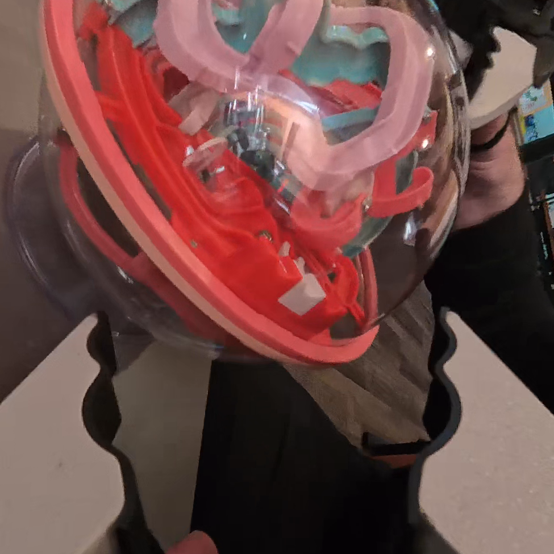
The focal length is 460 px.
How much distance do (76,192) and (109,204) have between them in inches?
0.62

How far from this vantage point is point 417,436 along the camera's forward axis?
8.542 feet

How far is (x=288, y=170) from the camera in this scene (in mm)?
135

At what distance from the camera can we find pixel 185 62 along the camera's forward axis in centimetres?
13.0

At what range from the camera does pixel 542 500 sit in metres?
0.067

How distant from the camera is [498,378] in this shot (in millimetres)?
98

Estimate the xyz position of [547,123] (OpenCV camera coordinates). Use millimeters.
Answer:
(2779, -1501, 5078)

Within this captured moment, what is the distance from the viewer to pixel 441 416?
0.095m

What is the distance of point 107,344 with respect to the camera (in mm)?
118

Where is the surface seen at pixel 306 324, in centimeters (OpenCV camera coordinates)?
(1.0, 1.7, 15.1)

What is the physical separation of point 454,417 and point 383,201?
81mm

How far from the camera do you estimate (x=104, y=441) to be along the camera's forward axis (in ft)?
0.316

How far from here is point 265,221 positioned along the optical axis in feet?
0.438

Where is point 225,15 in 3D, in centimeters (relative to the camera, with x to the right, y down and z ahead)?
(-1.4, -6.8, 13.9)
